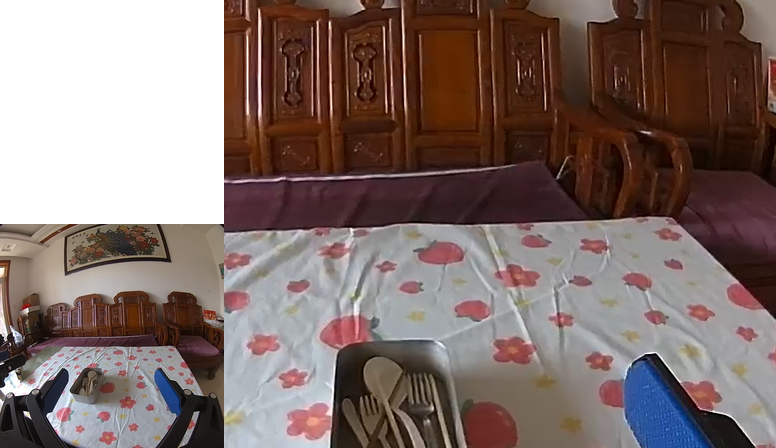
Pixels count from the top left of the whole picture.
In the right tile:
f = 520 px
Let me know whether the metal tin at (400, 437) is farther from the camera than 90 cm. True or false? False
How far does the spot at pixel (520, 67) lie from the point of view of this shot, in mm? I'd estimate 1538 mm.
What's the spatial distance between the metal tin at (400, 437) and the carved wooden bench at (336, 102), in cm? About 119.7 cm, straight-line.
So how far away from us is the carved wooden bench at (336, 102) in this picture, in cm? Maybe 144.7 cm.
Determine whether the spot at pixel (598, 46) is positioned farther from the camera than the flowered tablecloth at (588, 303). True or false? True
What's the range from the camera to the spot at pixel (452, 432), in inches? Depth: 19.7 in.
